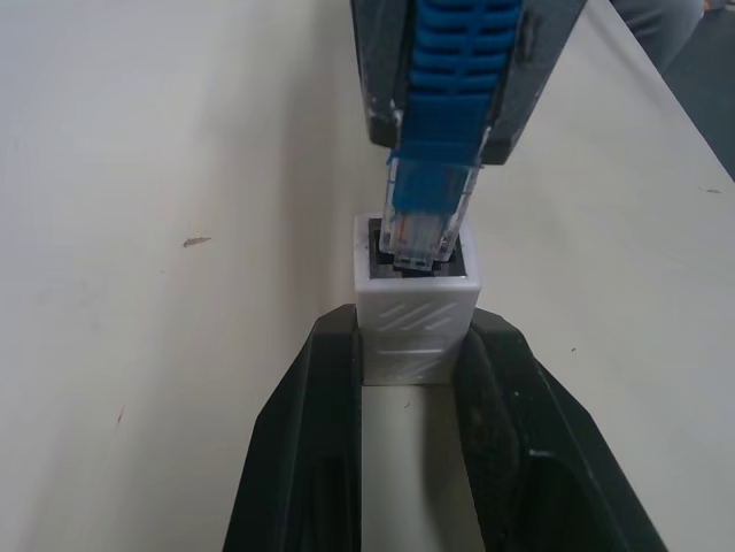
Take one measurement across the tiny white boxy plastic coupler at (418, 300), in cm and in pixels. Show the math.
Real size ≈ 2.0 cm
Opposite edges: (356, 300), (477, 300)
Size in pixels = 477 - 356 = 121 px
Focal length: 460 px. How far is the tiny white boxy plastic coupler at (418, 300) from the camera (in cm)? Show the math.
Distance = focal length * real size / size in pixels = 460 * 2.0 / 121 = 7.6 cm
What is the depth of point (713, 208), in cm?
13.6
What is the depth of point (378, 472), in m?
0.087
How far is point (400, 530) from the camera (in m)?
0.081
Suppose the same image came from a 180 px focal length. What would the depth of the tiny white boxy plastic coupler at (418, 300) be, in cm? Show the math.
Distance = focal length * real size / size in pixels = 180 * 2.0 / 121 = 3.0 cm
